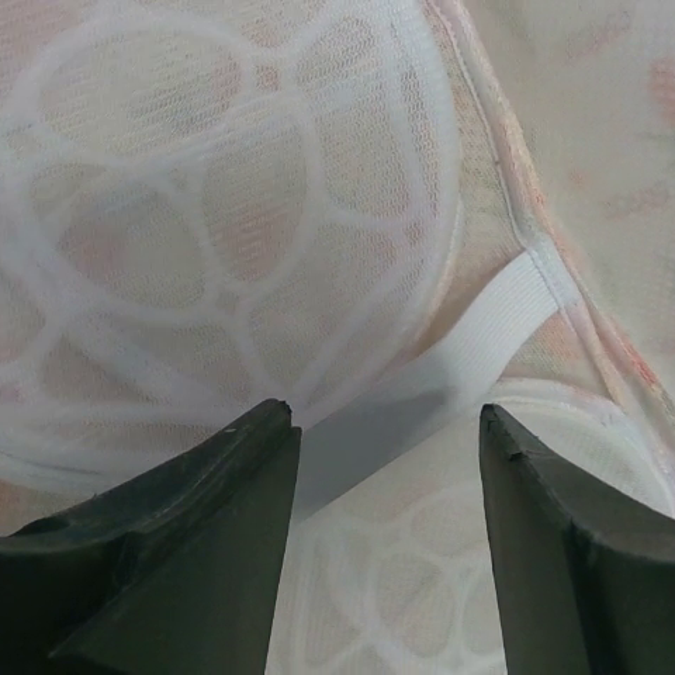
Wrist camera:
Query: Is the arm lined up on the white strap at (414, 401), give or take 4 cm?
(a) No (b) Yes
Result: b
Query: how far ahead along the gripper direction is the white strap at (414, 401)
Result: 14 mm
